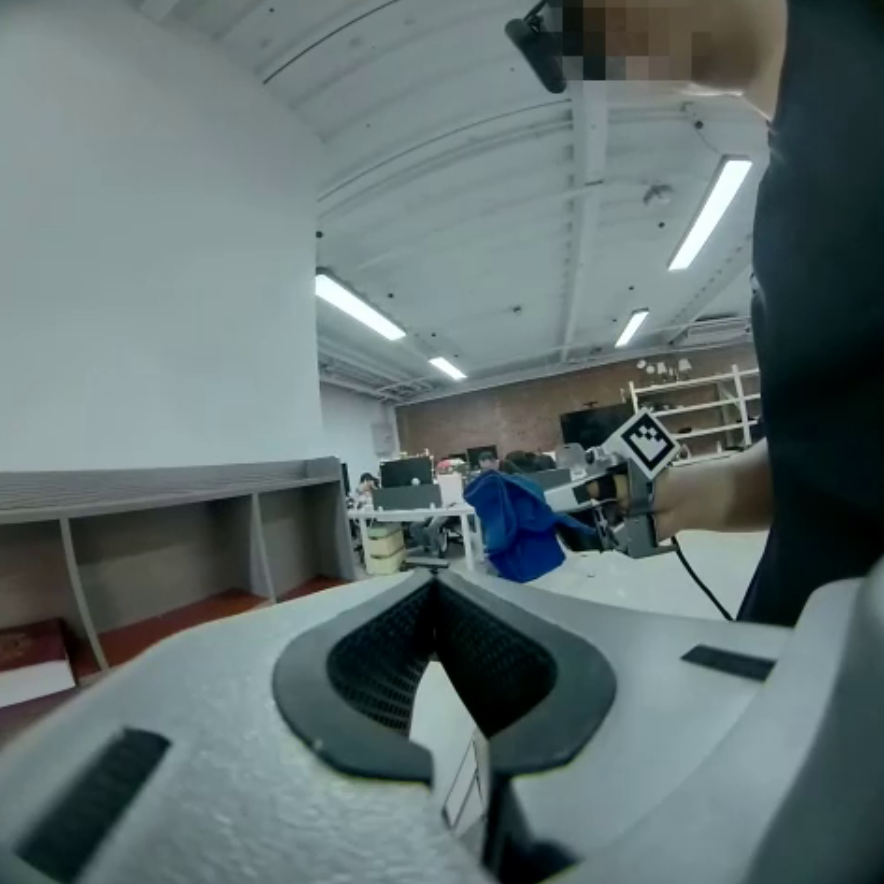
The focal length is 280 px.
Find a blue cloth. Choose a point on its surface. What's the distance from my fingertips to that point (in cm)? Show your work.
Where the fingertips would meet: at (448, 562), depth ≈ 11.0 cm
Blue cloth: at (511, 505), depth ≈ 28.2 cm
Forward = object depth − fingertip depth = 28.2 − 11.0 = 17.2 cm
Right of the fingertips ≈ 7.7 cm
Down from the fingertips ≈ 2.2 cm
Total distance = √(forward² + right² + down²) = √(17.2² + 7.7² + 2.2²) = 19.0 cm
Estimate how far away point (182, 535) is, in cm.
42.0
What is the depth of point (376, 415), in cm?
452.1
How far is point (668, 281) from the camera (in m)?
2.493
